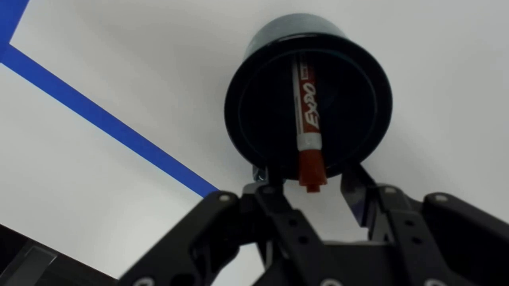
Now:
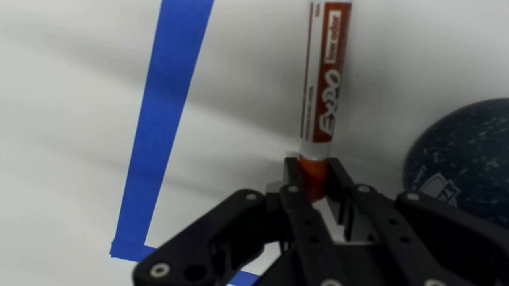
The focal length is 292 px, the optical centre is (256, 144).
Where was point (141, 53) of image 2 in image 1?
out of view
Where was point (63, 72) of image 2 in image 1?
out of view
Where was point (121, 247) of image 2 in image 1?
out of view
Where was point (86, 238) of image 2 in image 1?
out of view
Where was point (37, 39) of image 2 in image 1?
out of view
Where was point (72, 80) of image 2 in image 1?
out of view
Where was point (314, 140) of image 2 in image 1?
moved
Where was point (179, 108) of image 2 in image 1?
out of view
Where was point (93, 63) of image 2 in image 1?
out of view
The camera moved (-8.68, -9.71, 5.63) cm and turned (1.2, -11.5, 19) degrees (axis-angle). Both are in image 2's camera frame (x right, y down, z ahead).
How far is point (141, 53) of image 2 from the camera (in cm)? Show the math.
In image 1: out of view, so can't triangulate
Depth by eye ≈ 15.5 cm
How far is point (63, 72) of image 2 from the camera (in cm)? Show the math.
In image 1: out of view, so can't triangulate
Depth by eye ≈ 16.2 cm
